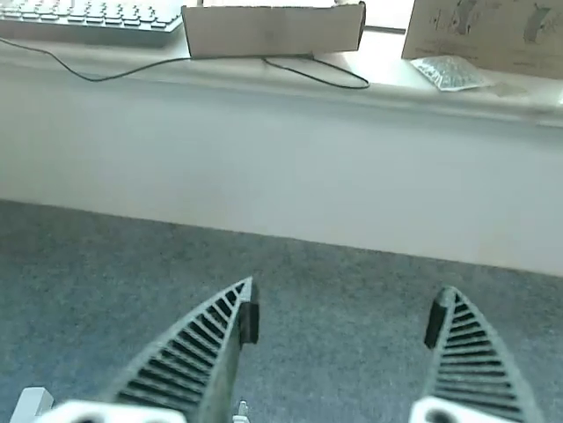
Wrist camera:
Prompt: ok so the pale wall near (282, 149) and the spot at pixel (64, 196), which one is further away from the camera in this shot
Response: Checking the pale wall near (282, 149) against the spot at pixel (64, 196), the farther from the camera turns out to be the spot at pixel (64, 196).

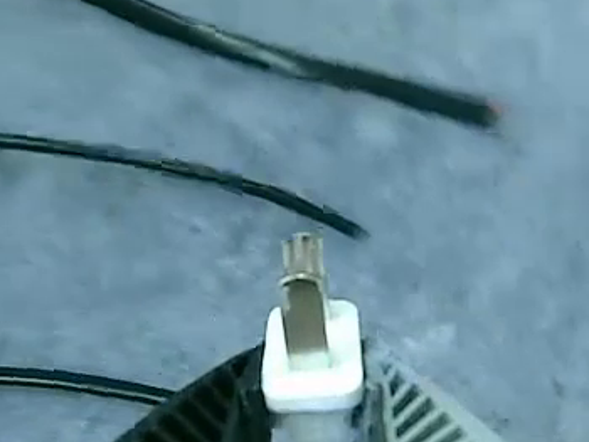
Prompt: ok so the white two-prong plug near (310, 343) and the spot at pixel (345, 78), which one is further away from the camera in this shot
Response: Checking the white two-prong plug near (310, 343) against the spot at pixel (345, 78), the farther from the camera turns out to be the spot at pixel (345, 78).

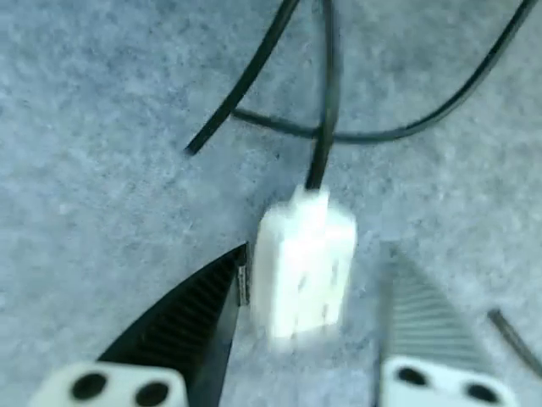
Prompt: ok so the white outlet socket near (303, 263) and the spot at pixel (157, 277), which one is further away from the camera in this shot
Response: Checking the white outlet socket near (303, 263) against the spot at pixel (157, 277), the farther from the camera turns out to be the spot at pixel (157, 277).

